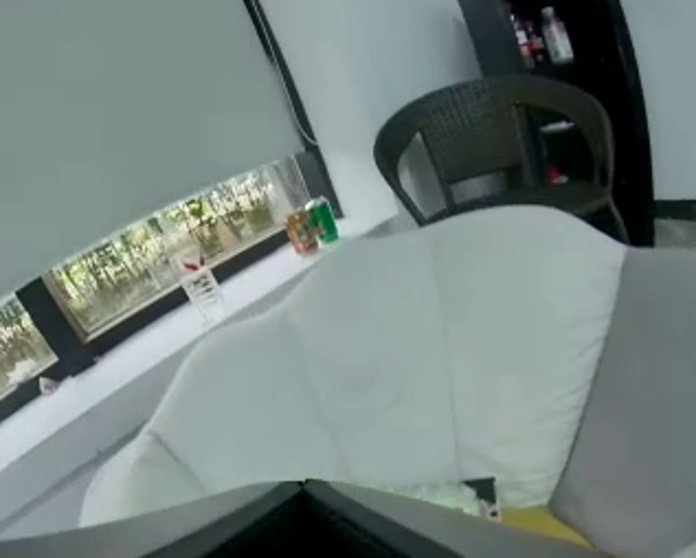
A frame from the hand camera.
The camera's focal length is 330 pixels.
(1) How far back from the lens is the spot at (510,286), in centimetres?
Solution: ~39.8 centimetres
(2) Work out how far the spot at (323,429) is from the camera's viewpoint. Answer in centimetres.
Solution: ~41.4 centimetres
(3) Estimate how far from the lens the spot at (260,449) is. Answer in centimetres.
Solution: ~38.9 centimetres
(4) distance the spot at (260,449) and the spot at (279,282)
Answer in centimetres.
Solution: ~42.7 centimetres
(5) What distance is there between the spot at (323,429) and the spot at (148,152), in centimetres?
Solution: ~80.3 centimetres
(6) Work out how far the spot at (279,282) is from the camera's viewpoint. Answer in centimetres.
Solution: ~75.3 centimetres
